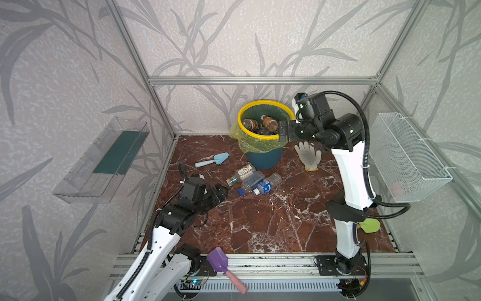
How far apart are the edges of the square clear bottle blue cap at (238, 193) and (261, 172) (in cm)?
16.5
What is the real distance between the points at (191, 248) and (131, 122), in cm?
63.7
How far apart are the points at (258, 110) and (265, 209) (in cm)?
51.4
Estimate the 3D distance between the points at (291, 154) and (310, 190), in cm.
25.2
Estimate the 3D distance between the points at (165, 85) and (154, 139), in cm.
31.5
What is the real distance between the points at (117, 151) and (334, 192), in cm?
101.2
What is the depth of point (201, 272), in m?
0.730
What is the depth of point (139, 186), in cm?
93.2
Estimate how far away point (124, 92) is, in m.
0.829
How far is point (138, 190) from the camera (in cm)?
92.4
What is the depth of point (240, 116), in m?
0.907
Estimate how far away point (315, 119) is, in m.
0.470
